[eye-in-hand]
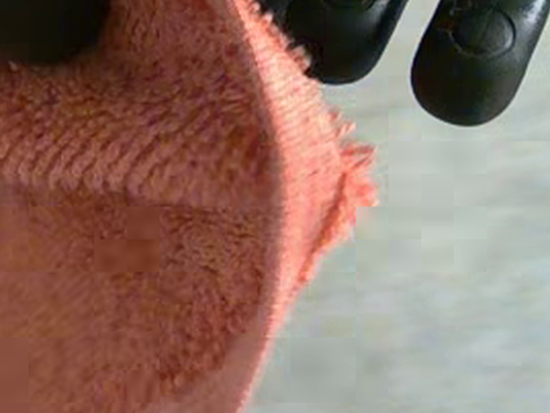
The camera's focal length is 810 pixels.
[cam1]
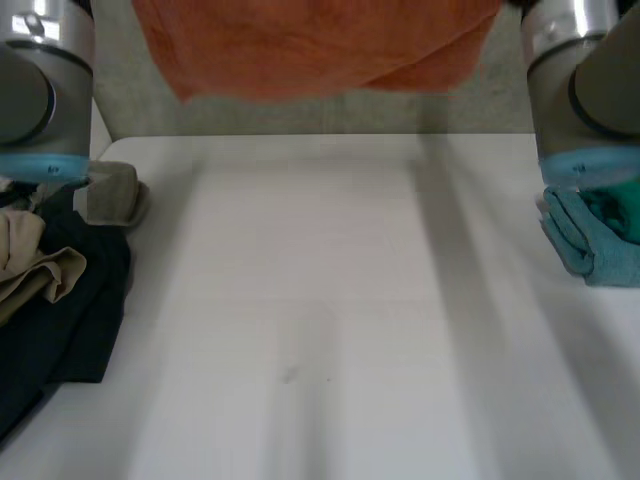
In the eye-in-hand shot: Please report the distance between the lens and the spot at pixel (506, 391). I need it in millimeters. 613
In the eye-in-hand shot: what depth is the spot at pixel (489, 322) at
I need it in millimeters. 604
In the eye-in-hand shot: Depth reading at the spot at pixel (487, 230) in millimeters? 597
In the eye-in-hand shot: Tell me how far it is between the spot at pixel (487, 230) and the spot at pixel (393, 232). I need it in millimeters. 71
